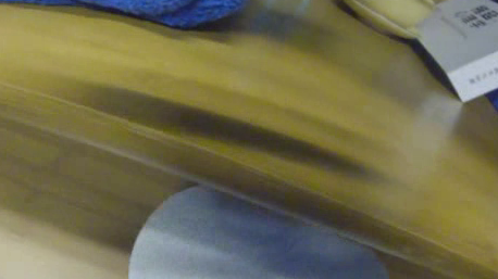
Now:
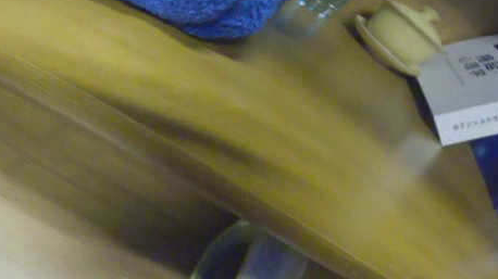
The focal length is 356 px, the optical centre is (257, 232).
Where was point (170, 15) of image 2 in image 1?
[142, 9]
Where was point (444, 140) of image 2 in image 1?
[463, 96]
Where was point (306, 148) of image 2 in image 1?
[324, 121]
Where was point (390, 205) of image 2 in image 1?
[430, 170]
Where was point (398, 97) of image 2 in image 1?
[405, 61]
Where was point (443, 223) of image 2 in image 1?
[486, 182]
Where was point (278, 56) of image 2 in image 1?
[271, 36]
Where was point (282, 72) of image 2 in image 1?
[277, 49]
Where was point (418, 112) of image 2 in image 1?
[429, 72]
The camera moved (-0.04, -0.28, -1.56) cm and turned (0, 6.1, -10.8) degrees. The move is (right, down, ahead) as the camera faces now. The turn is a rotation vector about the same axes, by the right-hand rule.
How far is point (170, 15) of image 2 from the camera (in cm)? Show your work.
Same point in image 1: (142, 9)
Lens distortion: too large to triangulate
Depth by eye ≈ 10.8 cm
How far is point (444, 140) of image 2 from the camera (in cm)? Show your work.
Same point in image 1: (463, 96)
Lens distortion: too large to triangulate
Depth by eye ≈ 25.6 cm
